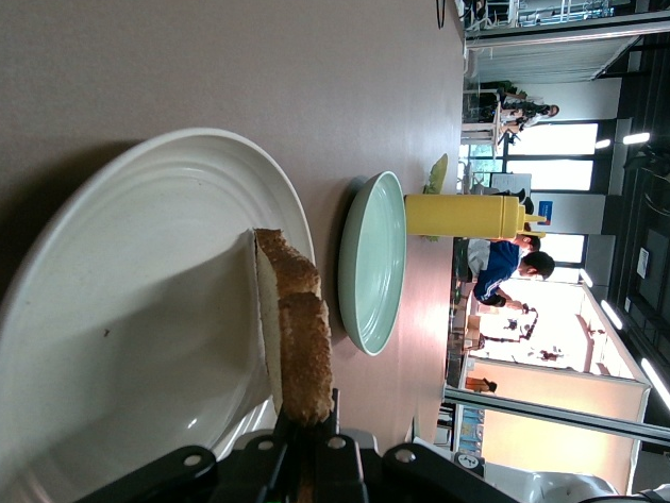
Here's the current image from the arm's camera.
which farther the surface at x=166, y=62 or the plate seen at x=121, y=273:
the surface at x=166, y=62
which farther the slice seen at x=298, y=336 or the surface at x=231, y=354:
the surface at x=231, y=354
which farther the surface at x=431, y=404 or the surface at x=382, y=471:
the surface at x=431, y=404
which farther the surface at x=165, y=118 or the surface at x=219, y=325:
the surface at x=219, y=325
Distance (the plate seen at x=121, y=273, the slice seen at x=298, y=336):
7.5 cm
